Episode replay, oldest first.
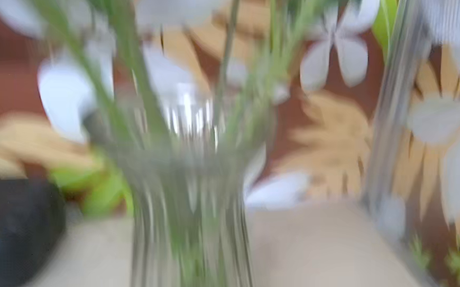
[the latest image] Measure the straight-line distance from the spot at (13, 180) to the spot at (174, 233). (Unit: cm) ~33.0 centimetres.
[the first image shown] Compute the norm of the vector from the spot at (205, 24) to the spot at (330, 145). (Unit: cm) ~24.5 centimetres.
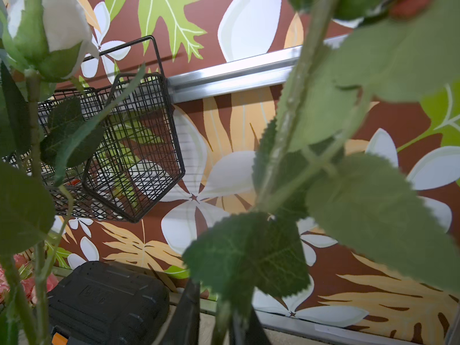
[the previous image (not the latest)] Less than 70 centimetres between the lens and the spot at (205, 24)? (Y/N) Y.
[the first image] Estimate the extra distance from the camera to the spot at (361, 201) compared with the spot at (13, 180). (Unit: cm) ~13.4 centimetres.
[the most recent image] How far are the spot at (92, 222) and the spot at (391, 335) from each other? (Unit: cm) ~61.0 centimetres.
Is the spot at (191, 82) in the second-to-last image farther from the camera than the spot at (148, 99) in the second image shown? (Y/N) Y.
